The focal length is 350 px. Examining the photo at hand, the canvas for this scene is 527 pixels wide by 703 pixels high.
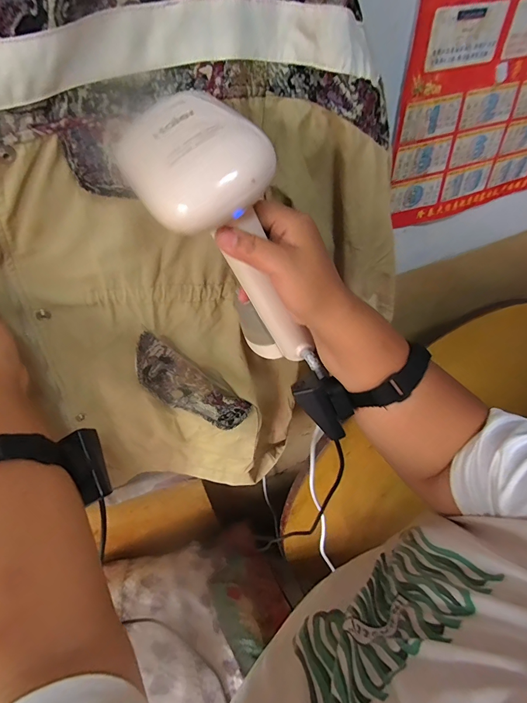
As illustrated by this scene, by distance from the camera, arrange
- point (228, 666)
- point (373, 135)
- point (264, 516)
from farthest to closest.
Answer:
1. point (264, 516)
2. point (228, 666)
3. point (373, 135)

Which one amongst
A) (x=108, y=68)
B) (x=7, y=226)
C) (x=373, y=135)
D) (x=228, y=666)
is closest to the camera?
(x=108, y=68)

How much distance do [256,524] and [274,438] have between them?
1.703ft

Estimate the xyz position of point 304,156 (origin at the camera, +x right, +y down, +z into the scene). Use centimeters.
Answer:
(4.0, -19.3, 34.9)

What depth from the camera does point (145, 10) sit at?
0.261 m

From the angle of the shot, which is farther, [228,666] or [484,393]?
[484,393]

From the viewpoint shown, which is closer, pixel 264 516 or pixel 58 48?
pixel 58 48

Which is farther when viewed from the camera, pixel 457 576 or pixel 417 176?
pixel 417 176

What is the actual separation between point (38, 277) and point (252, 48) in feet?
0.937

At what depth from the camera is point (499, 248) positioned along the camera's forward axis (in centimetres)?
98.0

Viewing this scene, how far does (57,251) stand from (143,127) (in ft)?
0.506

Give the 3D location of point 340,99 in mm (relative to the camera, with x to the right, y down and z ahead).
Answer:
(68, -221, 309)

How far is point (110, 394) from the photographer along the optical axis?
0.463 m

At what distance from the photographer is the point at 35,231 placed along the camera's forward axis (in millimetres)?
325

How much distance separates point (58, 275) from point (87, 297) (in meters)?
0.034

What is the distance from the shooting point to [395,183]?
19.71 inches

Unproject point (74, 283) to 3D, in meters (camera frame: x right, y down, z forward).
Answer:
(-0.197, -0.071, 0.368)

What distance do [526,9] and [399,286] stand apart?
15.88 inches

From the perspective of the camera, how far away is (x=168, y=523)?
30.54 inches

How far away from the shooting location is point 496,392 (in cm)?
116.1

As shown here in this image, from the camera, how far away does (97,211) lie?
339mm

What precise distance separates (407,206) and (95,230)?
434mm

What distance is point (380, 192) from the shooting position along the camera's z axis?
374mm
